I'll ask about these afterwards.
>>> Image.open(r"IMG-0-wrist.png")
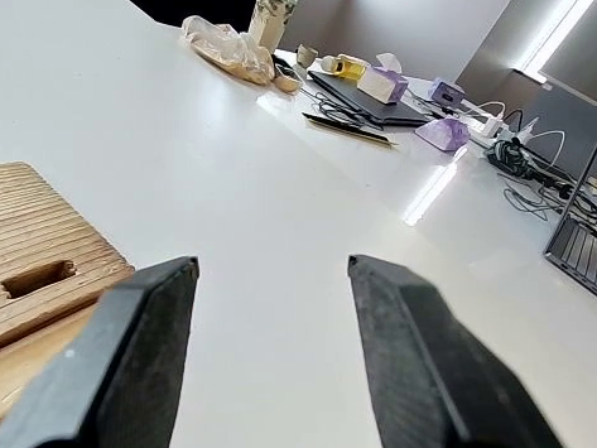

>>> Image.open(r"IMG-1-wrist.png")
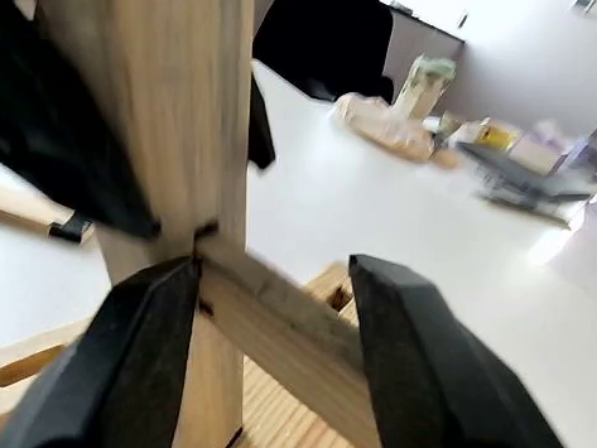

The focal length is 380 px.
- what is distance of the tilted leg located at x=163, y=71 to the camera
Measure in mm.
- 79 mm.
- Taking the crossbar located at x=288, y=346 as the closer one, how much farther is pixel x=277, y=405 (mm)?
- 68 mm.
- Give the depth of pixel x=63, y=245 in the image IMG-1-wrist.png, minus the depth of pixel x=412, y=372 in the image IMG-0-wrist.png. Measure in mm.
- 161 mm.
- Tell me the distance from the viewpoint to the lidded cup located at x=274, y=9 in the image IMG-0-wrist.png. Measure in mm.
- 816 mm.
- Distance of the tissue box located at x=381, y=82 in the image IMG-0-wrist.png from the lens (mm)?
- 950 mm.
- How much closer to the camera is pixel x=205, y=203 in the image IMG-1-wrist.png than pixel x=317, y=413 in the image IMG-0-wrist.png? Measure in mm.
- 138 mm.
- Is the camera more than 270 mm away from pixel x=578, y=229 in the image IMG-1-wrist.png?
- Yes.
